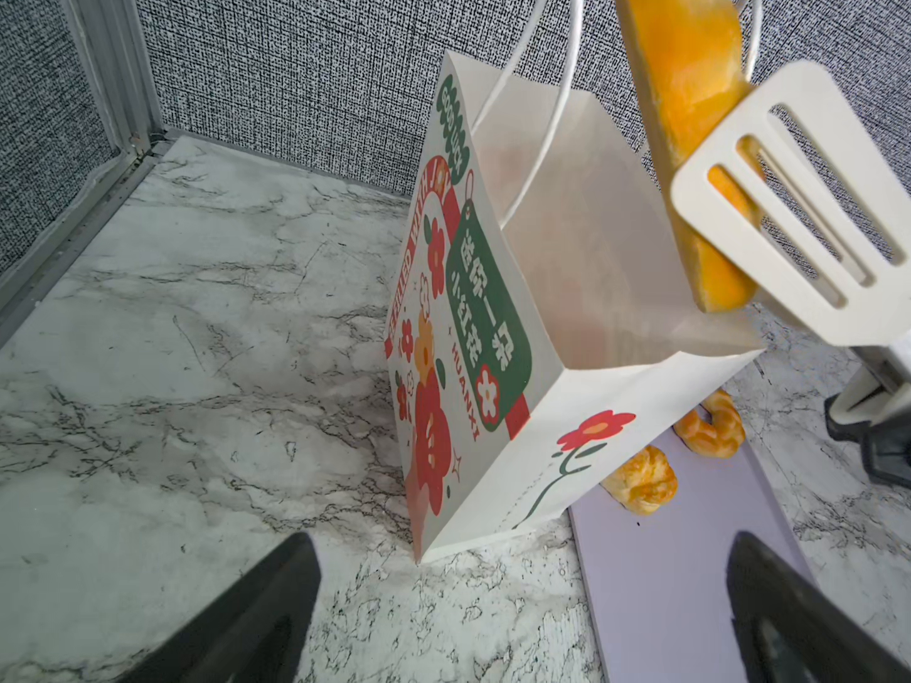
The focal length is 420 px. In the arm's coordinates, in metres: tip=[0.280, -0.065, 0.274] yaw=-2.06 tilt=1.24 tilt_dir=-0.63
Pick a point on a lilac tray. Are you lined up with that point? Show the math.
Lilac tray: at (653, 561)
Going straight down, the gripper lands at: (367, 664)
Error right in the picture ≈ 0.238 m
Error up in the picture ≈ 0.077 m
Picture right, in the arm's axes = (cos(yaw), sin(yaw)) = (cos(-2.06), sin(-2.06)) = (-0.470, -0.883)
Picture up, in the arm's axes = (-sin(yaw), cos(yaw)) = (0.883, -0.470)
Move = error right · picture right + error up · picture up = 0.238 · (-0.470, -0.883) + 0.077 · (0.883, -0.470) = (-0.044, -0.246) m
Target = tip + move = (0.280, -0.065) + (-0.044, -0.246) = (0.236, -0.311) m
Distance to move = √((-0.044)² + (-0.246)²) = 0.250 m
Lined up (within 0.02 m)? 0.250 ≥ 0.02, so no
